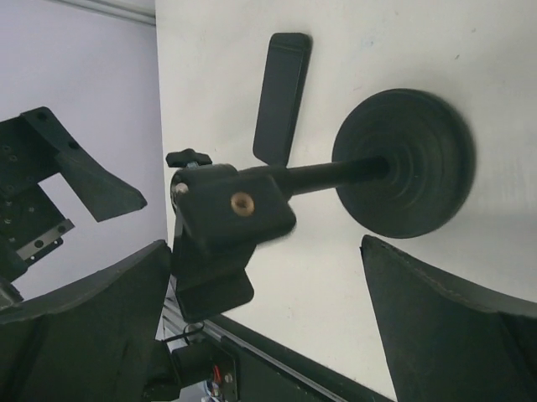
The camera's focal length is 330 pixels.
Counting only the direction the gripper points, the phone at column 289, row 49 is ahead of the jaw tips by 26.8 cm.
